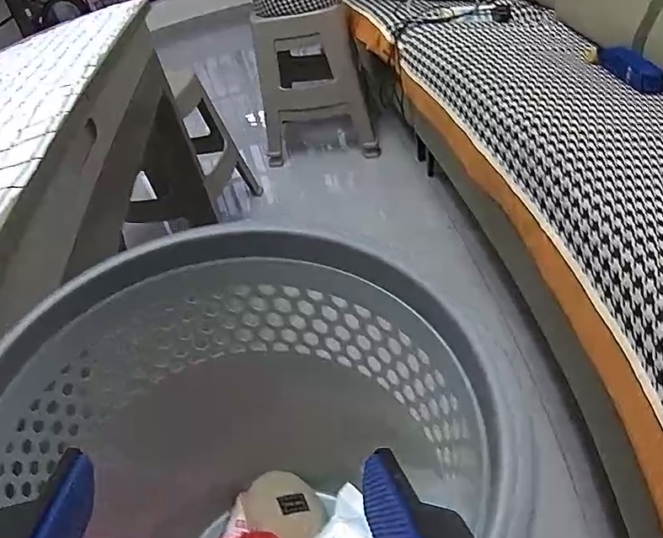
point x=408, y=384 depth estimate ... 0.263 m
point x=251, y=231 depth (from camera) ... 0.268 m
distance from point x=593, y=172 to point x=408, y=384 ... 0.598 m
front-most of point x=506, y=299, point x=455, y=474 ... Point x=455, y=474
